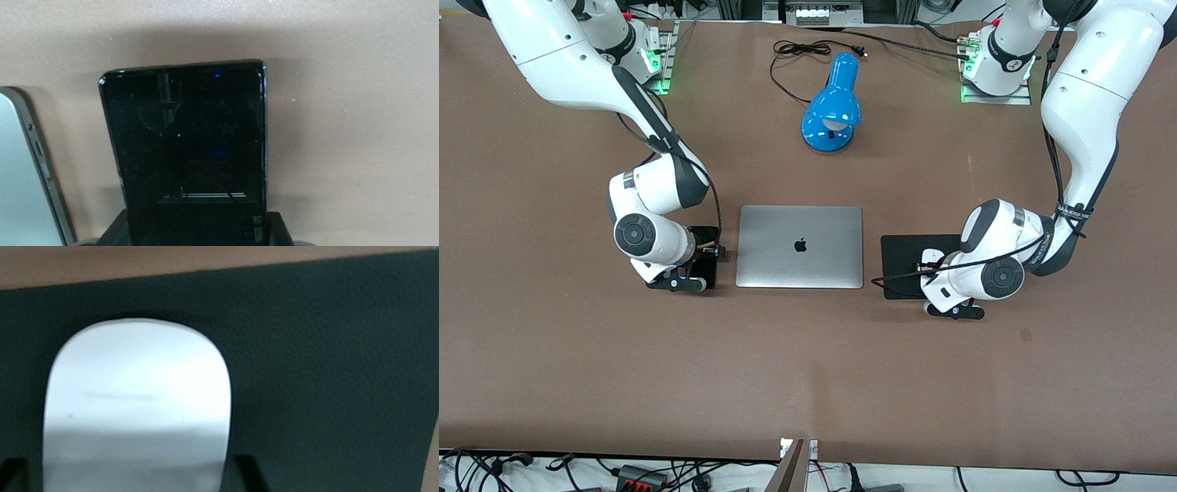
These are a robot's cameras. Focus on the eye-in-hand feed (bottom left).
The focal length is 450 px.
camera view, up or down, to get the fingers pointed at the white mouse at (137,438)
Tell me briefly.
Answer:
Move up in the image.
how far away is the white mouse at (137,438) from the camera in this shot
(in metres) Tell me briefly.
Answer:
Close to 0.14 metres.
